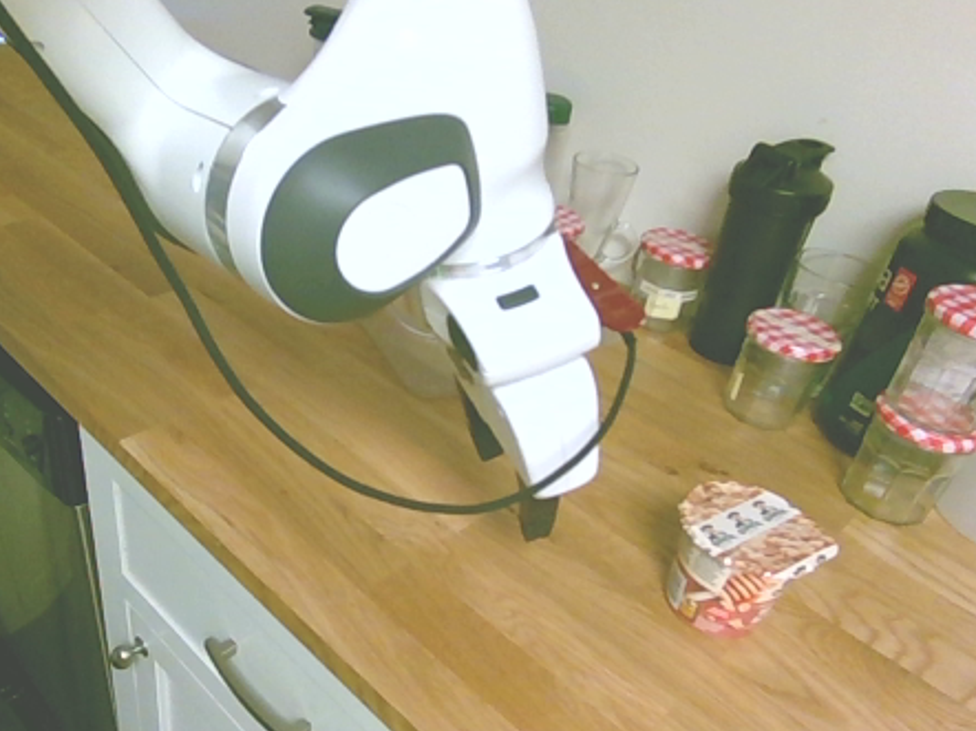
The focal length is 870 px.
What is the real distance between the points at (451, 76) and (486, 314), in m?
0.11
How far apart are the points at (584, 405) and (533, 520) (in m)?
0.13
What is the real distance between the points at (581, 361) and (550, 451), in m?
0.05
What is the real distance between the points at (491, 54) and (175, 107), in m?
0.15
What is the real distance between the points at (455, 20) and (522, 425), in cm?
18.6
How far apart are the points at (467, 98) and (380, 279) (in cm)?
8.7
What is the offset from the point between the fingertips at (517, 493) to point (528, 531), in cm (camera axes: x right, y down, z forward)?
-0.1, 2.1, -4.7
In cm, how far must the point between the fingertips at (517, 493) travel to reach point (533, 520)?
6.0
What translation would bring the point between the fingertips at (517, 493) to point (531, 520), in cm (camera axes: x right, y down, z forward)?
-0.2, 1.3, -5.9
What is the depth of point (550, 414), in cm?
43.2
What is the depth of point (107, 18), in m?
0.37
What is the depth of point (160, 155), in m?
0.41
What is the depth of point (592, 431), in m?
0.44
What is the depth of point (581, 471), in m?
0.46
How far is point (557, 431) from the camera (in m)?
0.44
